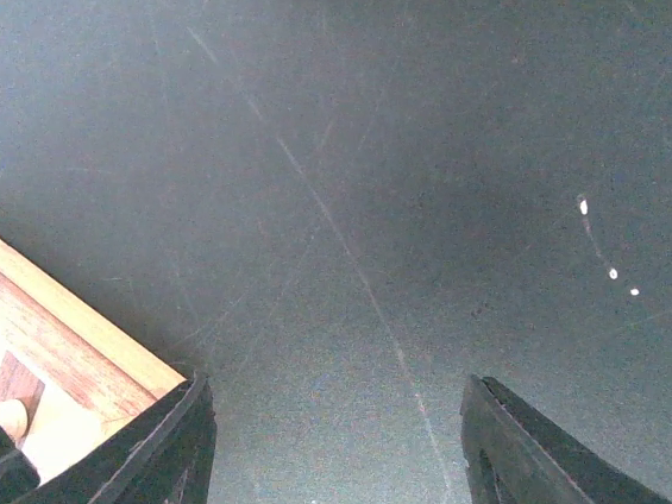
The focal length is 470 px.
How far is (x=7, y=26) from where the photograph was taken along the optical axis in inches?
10.02

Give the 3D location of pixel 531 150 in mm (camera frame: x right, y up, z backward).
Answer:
(60, 31, -143)

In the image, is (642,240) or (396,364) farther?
(396,364)

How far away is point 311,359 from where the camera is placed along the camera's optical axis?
166 mm

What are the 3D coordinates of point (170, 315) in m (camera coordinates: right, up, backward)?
(-0.069, -0.026, -0.192)

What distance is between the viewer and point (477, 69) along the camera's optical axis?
0.151m

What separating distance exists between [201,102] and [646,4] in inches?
6.26

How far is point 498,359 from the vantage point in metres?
0.142

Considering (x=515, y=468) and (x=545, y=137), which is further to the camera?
(x=545, y=137)

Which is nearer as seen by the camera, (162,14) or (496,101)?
(496,101)

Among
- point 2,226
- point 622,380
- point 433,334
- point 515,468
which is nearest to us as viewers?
point 515,468

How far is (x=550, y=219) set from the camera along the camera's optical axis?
0.457 ft

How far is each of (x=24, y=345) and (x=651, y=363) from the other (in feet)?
0.736

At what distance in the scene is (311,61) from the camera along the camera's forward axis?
0.575 ft

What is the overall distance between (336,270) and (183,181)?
80mm

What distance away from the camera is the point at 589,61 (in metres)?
0.138

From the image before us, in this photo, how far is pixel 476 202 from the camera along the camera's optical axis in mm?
148

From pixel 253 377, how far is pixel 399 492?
0.064 metres

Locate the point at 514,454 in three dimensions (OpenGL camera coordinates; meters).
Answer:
(0.026, -0.030, -0.070)

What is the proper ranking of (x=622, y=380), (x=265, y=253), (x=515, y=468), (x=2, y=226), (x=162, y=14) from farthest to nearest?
1. (x=2, y=226)
2. (x=162, y=14)
3. (x=265, y=253)
4. (x=622, y=380)
5. (x=515, y=468)

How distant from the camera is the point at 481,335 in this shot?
0.145 meters

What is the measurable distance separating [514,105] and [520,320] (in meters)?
0.067

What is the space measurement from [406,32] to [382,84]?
0.020m
